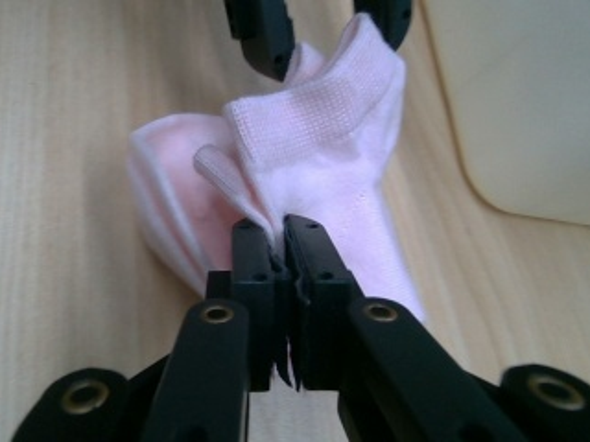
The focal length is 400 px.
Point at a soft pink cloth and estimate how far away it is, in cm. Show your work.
Location: (292, 157)
Edges: (134, 185), (385, 167)
Size in pixels = sqrt((385 - 134)^2 + (185 - 167)^2) = 252 px
Physical size: about 6.5 cm
Distance from the camera = focal length * physical size / size in pixels = 400 * 6.5 / 252 = 10.3 cm
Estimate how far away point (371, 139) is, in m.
0.101
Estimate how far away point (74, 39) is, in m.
0.143
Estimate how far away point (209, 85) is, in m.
0.158
